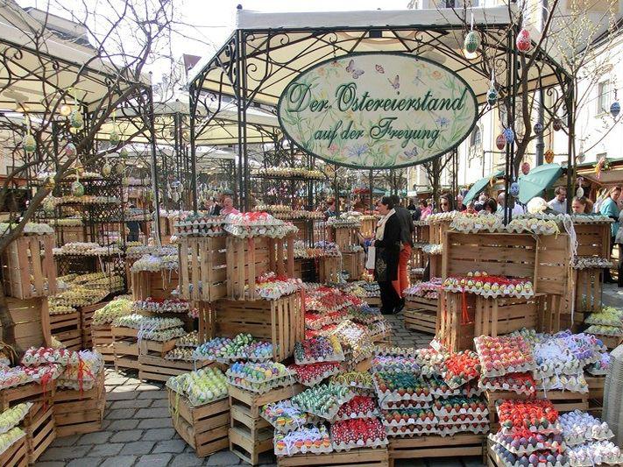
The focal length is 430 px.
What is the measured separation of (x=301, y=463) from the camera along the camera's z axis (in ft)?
11.0

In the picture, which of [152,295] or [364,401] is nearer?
[364,401]

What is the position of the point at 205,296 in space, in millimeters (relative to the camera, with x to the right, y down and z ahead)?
(-1049, 624, 4236)

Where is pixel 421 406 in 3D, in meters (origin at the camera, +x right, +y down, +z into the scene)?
(0.95, 1.49, 3.66)

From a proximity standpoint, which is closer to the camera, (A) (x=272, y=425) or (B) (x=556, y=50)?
(A) (x=272, y=425)

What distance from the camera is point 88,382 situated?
14.0ft

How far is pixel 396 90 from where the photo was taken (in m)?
4.23

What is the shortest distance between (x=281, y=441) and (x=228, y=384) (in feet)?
2.90

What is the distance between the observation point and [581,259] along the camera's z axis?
5930 mm

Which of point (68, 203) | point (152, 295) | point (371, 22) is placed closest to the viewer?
point (371, 22)

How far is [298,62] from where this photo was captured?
729 cm

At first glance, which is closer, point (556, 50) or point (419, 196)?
point (556, 50)

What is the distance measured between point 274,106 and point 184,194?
11060mm

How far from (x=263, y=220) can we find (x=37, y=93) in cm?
669

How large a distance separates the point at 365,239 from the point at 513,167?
9.29 m

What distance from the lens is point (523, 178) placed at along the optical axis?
1064 centimetres

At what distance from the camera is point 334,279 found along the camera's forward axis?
8779mm

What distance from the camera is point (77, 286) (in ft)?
23.5

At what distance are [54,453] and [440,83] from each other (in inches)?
198

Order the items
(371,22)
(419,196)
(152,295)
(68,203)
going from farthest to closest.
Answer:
(419,196) → (68,203) → (152,295) → (371,22)

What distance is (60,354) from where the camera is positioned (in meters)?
4.23

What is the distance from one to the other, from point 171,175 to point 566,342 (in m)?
19.4

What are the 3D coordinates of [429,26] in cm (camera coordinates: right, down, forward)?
(128, -223, 461)
